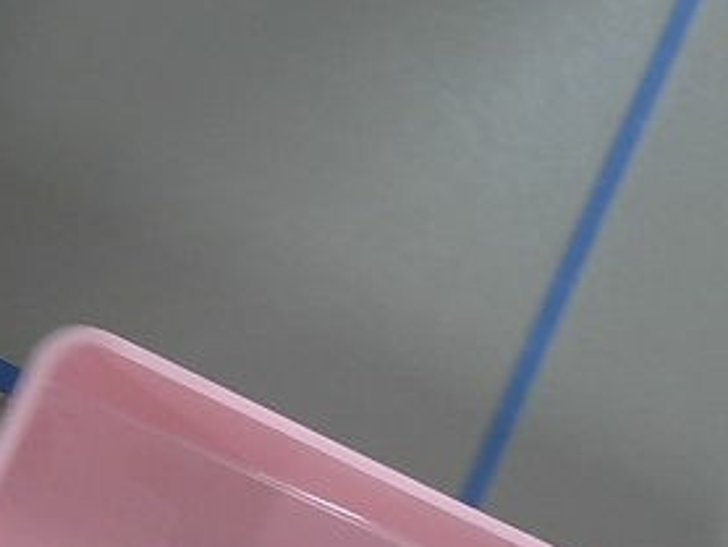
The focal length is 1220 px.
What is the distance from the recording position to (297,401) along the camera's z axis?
441 millimetres

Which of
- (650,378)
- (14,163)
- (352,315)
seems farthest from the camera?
(650,378)

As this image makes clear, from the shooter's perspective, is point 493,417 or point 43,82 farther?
point 493,417

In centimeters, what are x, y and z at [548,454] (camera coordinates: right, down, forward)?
(7.2, 7.0, 47.4)

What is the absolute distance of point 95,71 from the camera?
428 millimetres

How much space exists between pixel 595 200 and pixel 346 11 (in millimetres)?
123

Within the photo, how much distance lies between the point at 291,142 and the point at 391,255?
5.6 centimetres

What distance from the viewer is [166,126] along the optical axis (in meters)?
0.435

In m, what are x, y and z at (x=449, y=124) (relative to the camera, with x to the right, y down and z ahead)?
(0.032, -0.056, 0.474)

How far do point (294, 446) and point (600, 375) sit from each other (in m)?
0.178

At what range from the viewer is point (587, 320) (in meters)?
0.486

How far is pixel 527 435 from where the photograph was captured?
472 mm

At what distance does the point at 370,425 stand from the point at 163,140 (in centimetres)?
12.8

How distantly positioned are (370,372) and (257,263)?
0.059m

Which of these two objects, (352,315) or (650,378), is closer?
(352,315)

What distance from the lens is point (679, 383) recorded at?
49.8 centimetres

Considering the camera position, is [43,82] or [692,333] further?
[692,333]

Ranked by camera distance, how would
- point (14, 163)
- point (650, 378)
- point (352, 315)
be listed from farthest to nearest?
point (650, 378)
point (352, 315)
point (14, 163)

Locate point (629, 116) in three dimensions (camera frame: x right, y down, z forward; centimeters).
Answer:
(10.5, -6.2, 50.2)

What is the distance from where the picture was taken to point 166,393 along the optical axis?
349mm

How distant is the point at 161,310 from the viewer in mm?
427

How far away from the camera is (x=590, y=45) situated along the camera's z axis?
1.638ft

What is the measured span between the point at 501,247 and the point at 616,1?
4.41 inches
